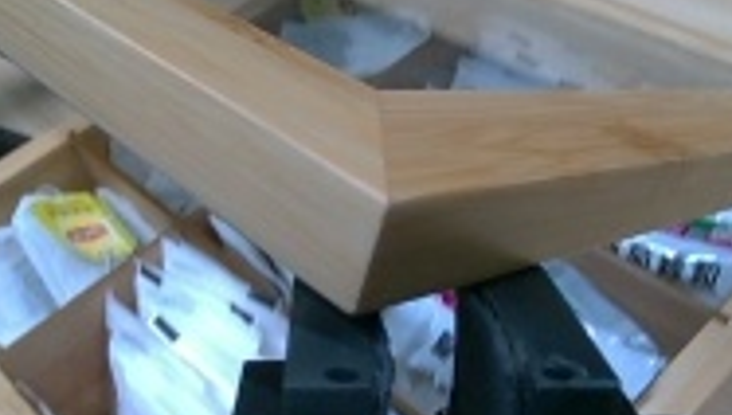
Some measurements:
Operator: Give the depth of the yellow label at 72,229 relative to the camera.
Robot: It's roughly 11.0 inches from the lens.
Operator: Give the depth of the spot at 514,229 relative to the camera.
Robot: It's roughly 3.6 inches from the lens.
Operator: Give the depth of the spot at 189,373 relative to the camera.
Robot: It's roughly 8.9 inches from the lens.
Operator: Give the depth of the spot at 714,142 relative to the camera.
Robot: It's roughly 5.6 inches from the lens.
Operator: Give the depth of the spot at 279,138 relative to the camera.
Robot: It's roughly 3.3 inches from the lens.
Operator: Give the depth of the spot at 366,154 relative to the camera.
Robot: It's roughly 3.3 inches from the lens.
